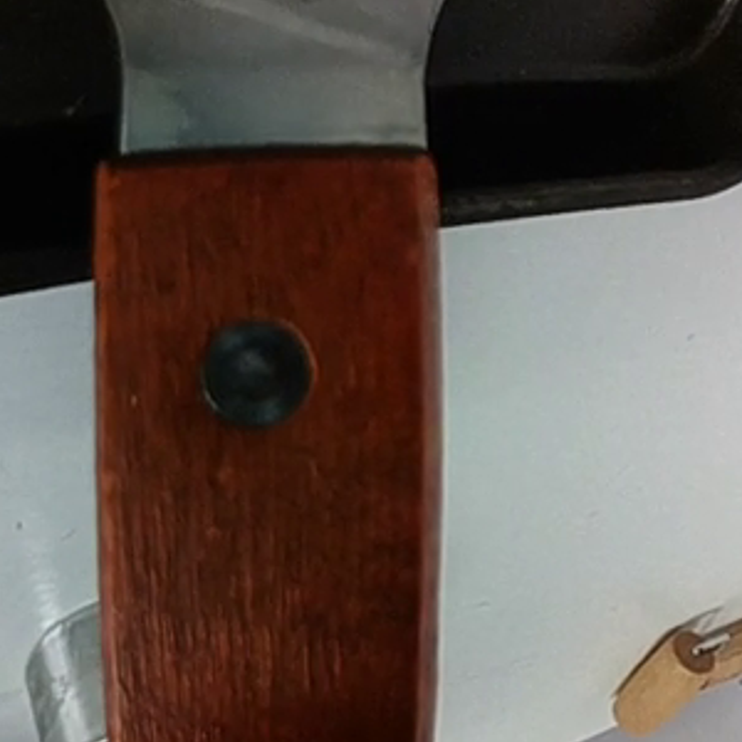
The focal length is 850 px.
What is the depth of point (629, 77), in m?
0.15
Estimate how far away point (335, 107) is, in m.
0.06
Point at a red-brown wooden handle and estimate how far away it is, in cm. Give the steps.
Pixel: (270, 552)
Edge pixels: (102, 566), (436, 566)
Apparent span = 436 - 102 = 334 px
True span ≈ 2.3 cm
Depth = focal length * true span / apparent span = 850 * 2.3 / 334 = 5.9 cm
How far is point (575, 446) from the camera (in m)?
0.23
